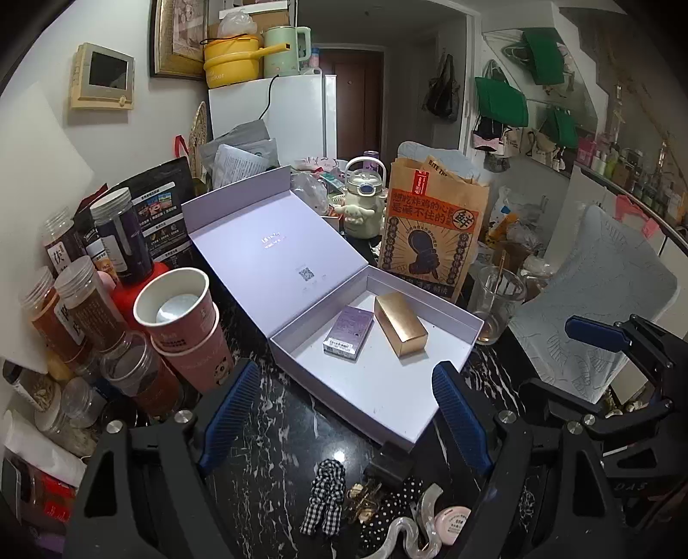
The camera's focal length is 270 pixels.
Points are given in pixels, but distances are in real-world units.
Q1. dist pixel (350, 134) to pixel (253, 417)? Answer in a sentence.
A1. The segment joining pixel (350, 134) and pixel (253, 417) has a length of 3927mm.

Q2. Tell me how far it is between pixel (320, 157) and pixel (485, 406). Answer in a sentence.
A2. The distance from pixel (320, 157) to pixel (485, 406) is 1018mm.

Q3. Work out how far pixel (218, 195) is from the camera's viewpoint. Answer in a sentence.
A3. From where the picture was taken, pixel (218, 195) is about 373mm away.

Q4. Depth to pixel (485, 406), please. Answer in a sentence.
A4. Measured from the camera, pixel (485, 406) is 76mm away.

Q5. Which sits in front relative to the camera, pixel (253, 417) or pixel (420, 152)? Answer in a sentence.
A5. Of pixel (420, 152) and pixel (253, 417), the one nearer the lens is pixel (253, 417).

